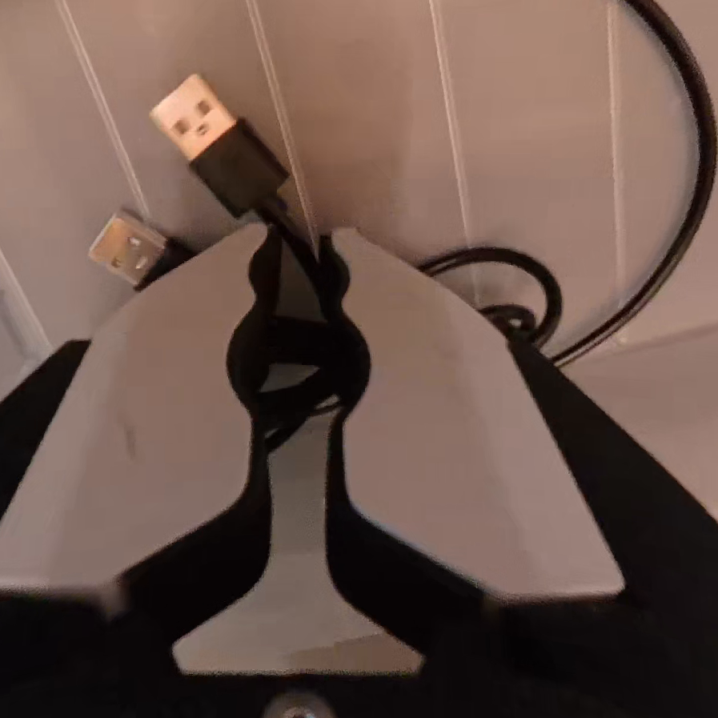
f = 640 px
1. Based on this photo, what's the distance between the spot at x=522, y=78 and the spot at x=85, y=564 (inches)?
approx. 5 in
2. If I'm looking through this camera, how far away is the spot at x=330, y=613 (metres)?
approx. 0.14 m
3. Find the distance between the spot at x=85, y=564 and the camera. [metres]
approx. 0.07 m
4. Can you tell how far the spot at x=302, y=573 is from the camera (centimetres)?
approx. 15 cm
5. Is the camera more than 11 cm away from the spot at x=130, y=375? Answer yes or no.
no
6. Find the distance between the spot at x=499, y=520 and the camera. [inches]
approx. 3 in
